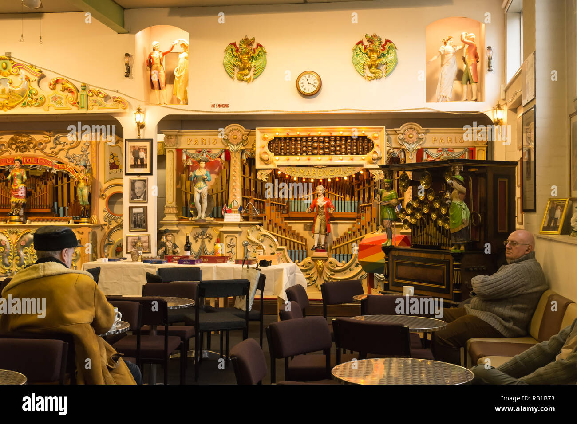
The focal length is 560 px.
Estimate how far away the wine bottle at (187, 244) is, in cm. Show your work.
Endpoints: (187, 235), (187, 255)
Real span ≈ 31.9 cm
Apparent span = 255 - 235 = 20 px
Depth = focal length · real span / apparent span = 560 · 31.9 / 20 = 893.2 cm
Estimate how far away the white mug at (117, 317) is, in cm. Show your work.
Endpoints: (116, 307), (115, 326)
Real span ≈ 13.3 cm
Apparent span = √((116 - 115)² + (326 - 307)²) = 19 px
Depth = focal length · real span / apparent span = 560 · 13.3 / 19 = 392.0 cm
